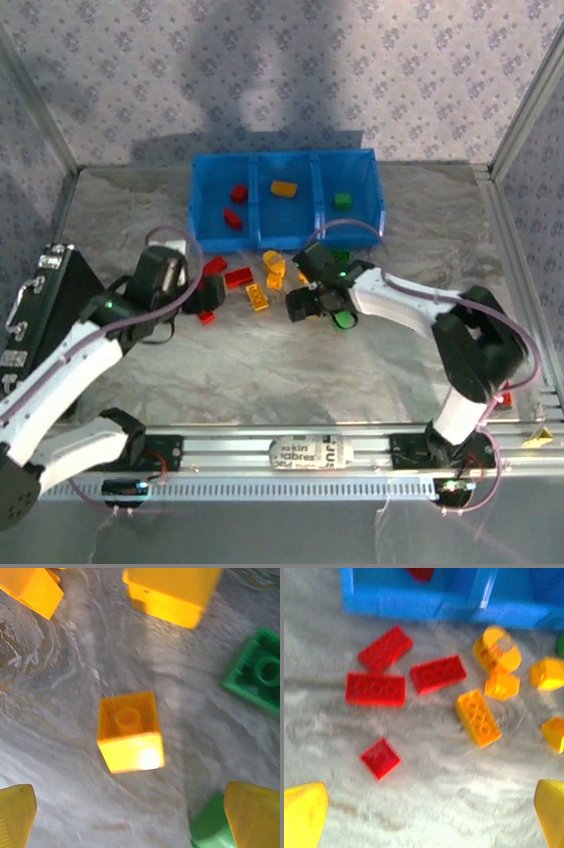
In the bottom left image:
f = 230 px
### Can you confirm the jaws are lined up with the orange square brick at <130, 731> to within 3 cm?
Yes

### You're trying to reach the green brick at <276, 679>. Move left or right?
Right

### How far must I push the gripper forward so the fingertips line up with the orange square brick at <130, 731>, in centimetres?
2.9 cm

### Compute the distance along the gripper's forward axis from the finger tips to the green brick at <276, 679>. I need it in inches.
1.5 in

